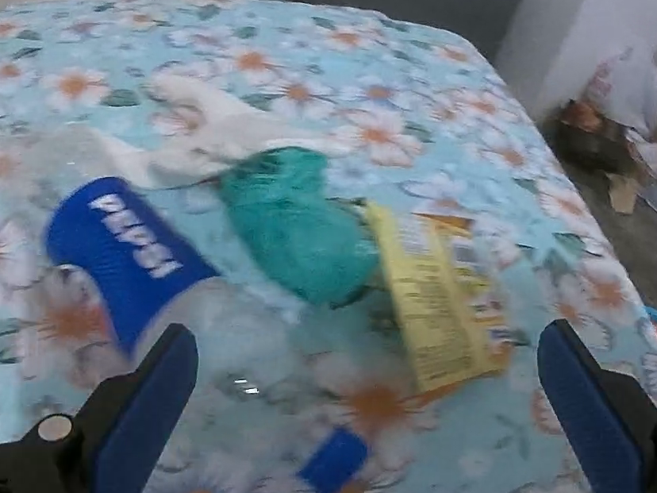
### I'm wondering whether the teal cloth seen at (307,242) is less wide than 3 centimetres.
no

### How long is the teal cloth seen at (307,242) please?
9.5 centimetres

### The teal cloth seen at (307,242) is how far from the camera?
24.1 centimetres

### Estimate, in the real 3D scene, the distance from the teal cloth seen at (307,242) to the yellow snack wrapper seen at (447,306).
7.7 centimetres

